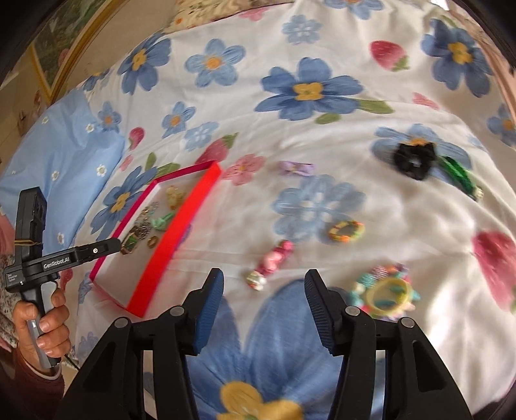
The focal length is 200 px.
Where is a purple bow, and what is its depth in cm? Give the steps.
Position in the image: (305, 169)
Opposite edges: (278, 166), (315, 170)
Size in the image = sqrt((315 - 278)^2 + (170 - 166)^2) = 37 px
Physical size: about 5.0 cm
Depth = focal length * physical size / size in the image = 200 * 5.0 / 37 = 27.0 cm
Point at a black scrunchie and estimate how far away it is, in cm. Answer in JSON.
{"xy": [423, 155], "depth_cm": 18.4}
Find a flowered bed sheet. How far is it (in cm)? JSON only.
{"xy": [326, 83], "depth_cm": 40.0}
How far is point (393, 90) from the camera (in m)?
0.330
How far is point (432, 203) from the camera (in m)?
0.164
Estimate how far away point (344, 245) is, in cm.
18.3
